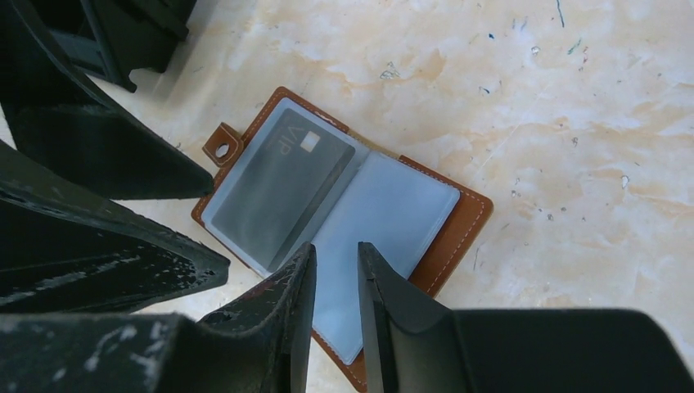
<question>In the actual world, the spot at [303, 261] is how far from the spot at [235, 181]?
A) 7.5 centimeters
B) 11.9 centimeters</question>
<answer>B</answer>
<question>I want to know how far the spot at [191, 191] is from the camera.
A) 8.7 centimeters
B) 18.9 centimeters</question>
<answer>B</answer>
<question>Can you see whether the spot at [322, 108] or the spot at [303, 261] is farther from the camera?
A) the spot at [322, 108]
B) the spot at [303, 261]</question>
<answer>A</answer>
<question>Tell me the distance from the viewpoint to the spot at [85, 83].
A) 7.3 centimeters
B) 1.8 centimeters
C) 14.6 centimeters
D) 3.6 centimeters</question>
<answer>C</answer>
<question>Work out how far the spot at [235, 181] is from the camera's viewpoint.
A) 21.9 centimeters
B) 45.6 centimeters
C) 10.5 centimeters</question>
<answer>A</answer>
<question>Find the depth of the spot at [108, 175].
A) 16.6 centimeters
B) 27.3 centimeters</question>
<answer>A</answer>
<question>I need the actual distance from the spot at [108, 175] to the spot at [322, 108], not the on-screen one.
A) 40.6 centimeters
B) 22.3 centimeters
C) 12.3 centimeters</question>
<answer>C</answer>
